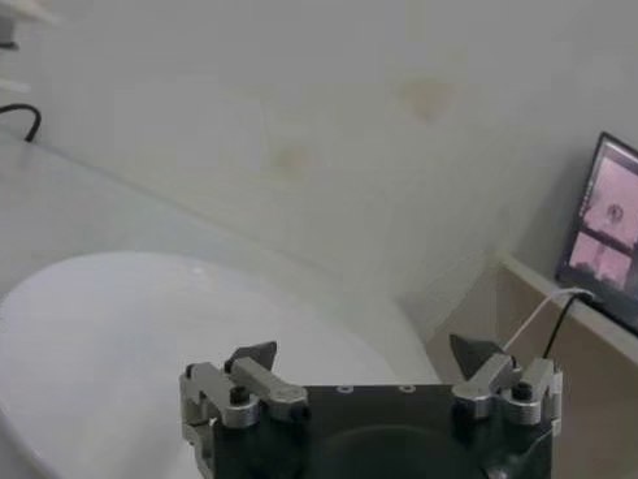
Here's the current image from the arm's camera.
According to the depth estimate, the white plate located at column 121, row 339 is 32.5 cm from the camera.
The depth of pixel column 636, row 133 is 70.9 cm.
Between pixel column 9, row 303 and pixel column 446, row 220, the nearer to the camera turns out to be pixel column 9, row 303.
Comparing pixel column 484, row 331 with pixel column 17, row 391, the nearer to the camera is pixel column 17, row 391.
